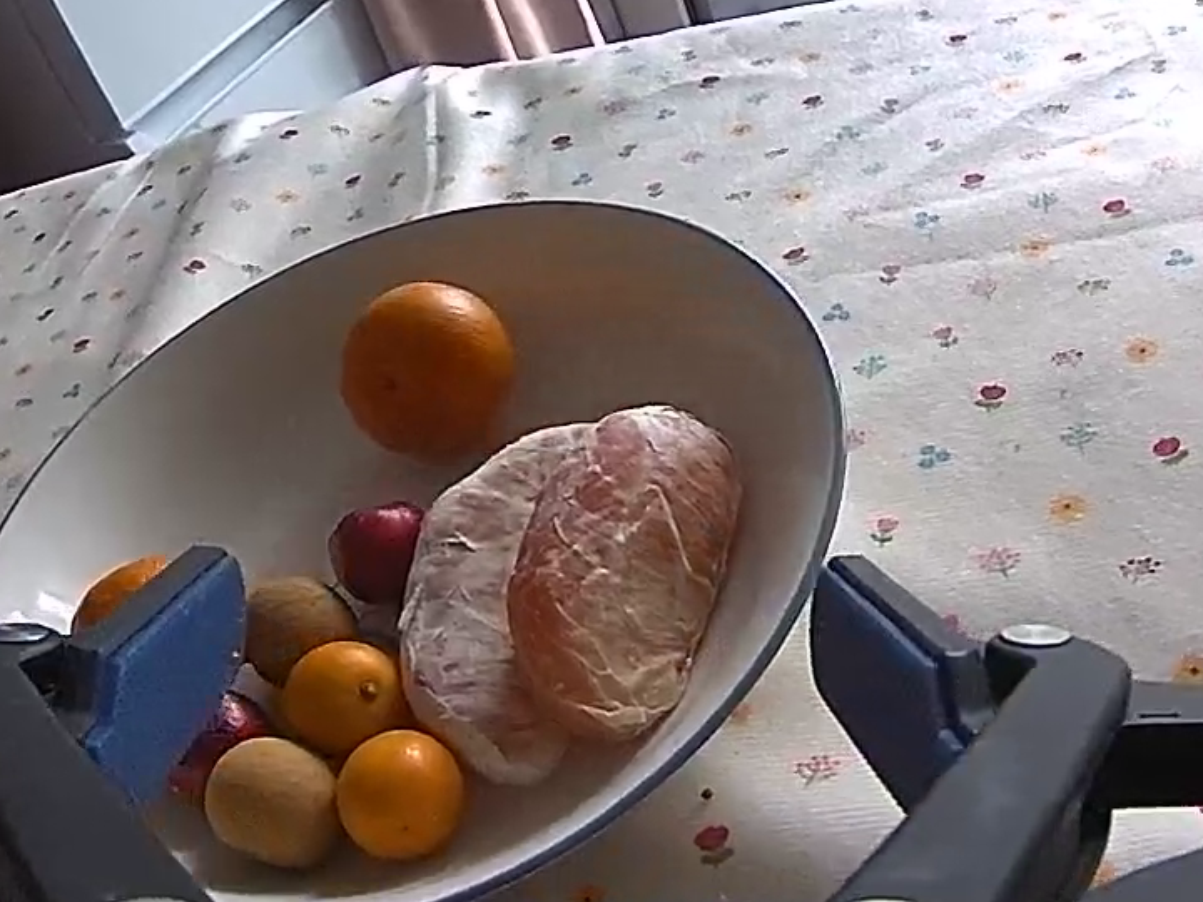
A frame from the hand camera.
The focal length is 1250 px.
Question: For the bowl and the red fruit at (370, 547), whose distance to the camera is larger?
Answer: bowl

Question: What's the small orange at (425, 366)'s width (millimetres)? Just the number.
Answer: 41

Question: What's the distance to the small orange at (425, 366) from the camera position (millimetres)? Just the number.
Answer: 298

